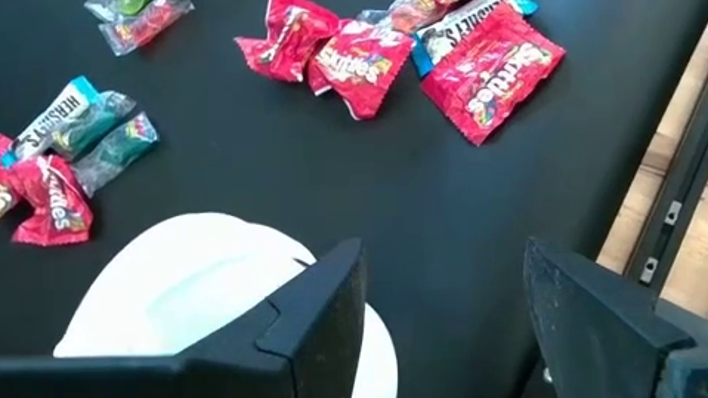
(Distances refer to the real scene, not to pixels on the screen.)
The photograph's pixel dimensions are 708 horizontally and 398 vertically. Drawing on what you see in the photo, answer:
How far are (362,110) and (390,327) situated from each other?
15.0 cm

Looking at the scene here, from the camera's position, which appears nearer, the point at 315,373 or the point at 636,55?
the point at 315,373

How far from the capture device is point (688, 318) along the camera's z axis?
6.3cm

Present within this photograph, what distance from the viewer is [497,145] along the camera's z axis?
304 millimetres

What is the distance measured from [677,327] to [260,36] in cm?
38.2

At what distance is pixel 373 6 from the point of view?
0.366m

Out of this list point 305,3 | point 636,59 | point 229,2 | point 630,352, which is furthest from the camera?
point 229,2

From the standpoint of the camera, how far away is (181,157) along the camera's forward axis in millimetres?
387

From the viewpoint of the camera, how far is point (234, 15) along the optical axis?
0.405 m

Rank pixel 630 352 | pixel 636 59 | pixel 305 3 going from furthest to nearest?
1. pixel 305 3
2. pixel 636 59
3. pixel 630 352

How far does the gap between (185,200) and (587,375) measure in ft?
1.132

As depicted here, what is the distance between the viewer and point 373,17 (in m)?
0.357

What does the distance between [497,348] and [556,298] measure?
0.209 metres

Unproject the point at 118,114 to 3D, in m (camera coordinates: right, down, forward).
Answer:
(-0.191, -0.070, 0.410)

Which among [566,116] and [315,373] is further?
[566,116]

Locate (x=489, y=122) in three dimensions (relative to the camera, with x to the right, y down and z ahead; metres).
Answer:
(0.088, -0.050, 0.299)

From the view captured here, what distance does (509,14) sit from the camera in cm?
31.6

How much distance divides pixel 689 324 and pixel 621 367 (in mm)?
11

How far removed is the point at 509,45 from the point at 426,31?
0.063m

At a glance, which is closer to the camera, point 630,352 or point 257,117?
point 630,352

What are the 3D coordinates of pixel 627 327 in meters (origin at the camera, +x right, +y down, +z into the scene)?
(0.038, 0.018, 0.063)

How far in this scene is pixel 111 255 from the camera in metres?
0.386

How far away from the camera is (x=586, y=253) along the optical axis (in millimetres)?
278
